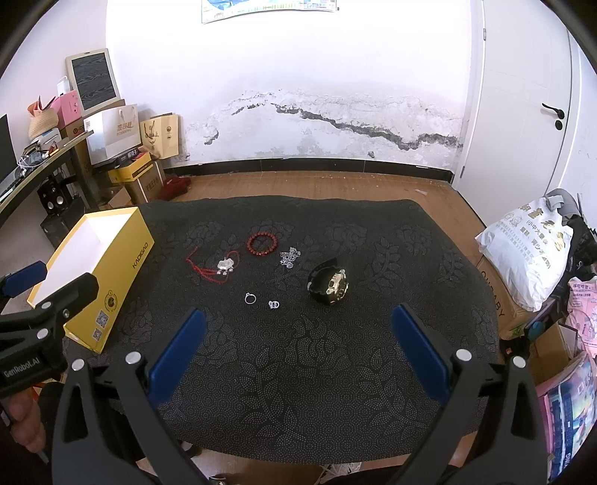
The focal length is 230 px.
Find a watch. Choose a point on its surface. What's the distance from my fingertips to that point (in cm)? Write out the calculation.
Where the fingertips would meet: at (302, 307), depth: about 12.9 cm
Watch: at (328, 285), depth: about 34.0 cm
Forward = object depth - fingertip depth = 34.0 - 12.9 = 21.1 cm
Right of the fingertips: about 4.1 cm
Down from the fingertips: about 2.5 cm
Distance = sqrt(forward^2 + right^2 + down^2) = sqrt(21.1^2 + 4.1^2 + 2.5^2) = 21.6 cm
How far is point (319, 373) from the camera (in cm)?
27.6
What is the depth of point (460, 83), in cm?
104.8
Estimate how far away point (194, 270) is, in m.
0.42
